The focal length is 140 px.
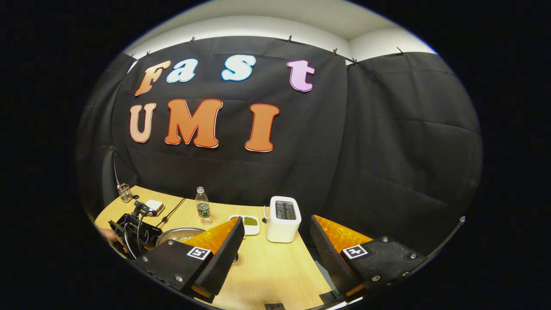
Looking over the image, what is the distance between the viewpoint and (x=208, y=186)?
2.716 ft

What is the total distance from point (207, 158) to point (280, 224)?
1.893 ft

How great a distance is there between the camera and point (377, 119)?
57.3cm

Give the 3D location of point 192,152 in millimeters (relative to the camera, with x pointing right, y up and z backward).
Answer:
(-477, 107, -735)

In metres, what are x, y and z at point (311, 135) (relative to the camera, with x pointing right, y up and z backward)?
(0.227, 0.223, -0.811)

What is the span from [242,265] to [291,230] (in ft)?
0.87

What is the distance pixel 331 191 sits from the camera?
0.90 m

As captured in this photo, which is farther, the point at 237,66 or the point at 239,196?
the point at 239,196

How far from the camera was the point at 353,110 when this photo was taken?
70.8 cm

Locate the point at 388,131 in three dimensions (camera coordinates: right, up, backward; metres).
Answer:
(0.589, 0.214, -0.520)

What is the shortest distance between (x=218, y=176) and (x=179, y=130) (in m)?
0.40

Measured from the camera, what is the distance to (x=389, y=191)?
531mm

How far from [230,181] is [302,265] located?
0.67m

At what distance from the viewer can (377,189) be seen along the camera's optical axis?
60.2 cm

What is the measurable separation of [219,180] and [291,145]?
0.50m

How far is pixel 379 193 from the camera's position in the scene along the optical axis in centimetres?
59.0

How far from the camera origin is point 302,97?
0.74 metres

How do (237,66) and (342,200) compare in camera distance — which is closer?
(237,66)

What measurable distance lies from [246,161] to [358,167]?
663mm

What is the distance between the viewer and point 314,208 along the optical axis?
96.2 centimetres
